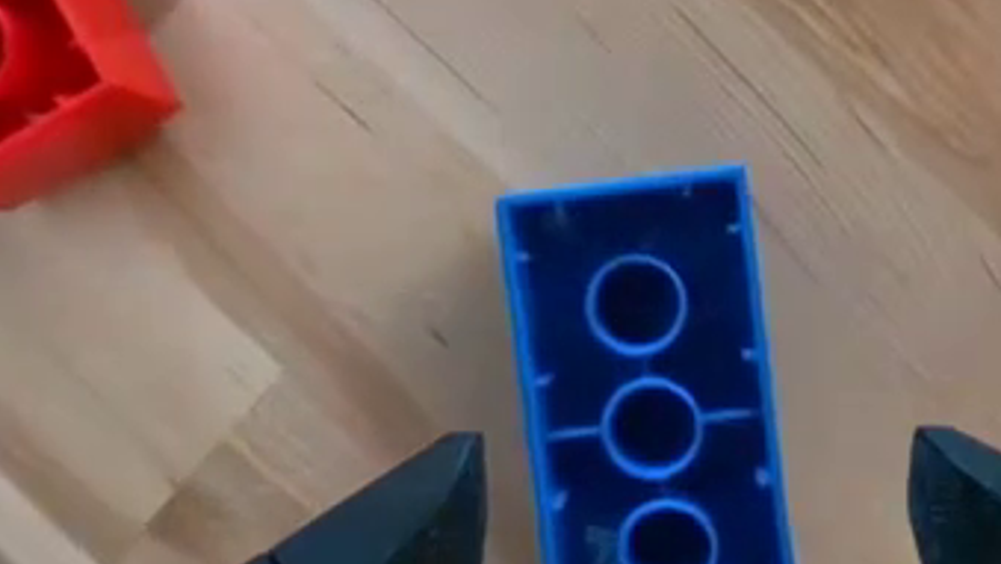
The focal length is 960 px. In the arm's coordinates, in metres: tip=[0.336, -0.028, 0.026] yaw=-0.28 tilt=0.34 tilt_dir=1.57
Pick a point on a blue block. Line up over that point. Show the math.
Blue block: at (630, 255)
Going straight down, the gripper lands at: (713, 446)
Error right in the picture ≈ -0.010 m
Error up in the picture ≈ 0.024 m
Picture right, in the arm's axes = (cos(yaw), sin(yaw)) = (cos(-0.28), sin(-0.28)) = (0.961, -0.276)
Picture up, in the arm's axes = (-sin(yaw), cos(yaw)) = (0.276, 0.961)
Move = error right × picture right + error up × picture up = -0.010 × (0.961, -0.276) + 0.024 × (0.276, 0.961) = (-0.003, 0.026) m
New position = tip + move = (0.336, -0.028) + (-0.003, 0.026) = (0.333, -0.002) m
Distance to move = √((-0.003)² + 0.026²) = 0.026 m
Lined up to begin with (within 0.02 m)? 0.026 ≥ 0.02, so no
